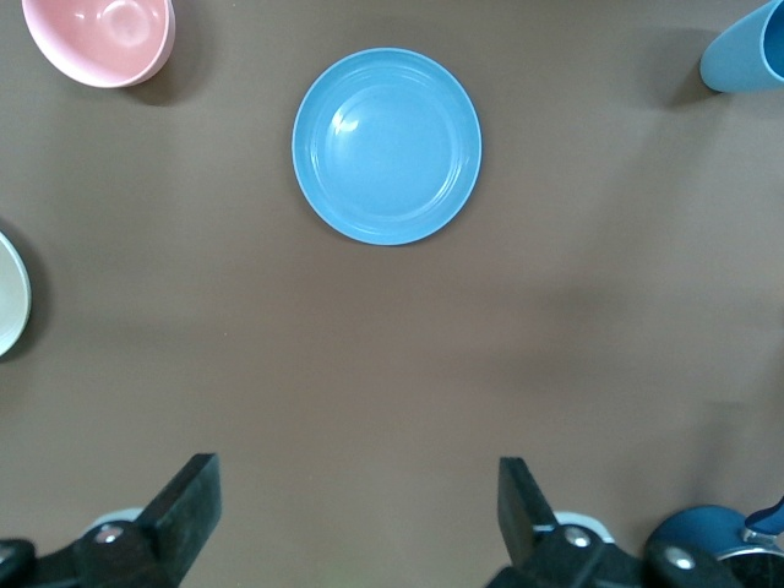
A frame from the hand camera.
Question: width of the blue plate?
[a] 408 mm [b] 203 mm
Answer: [b] 203 mm

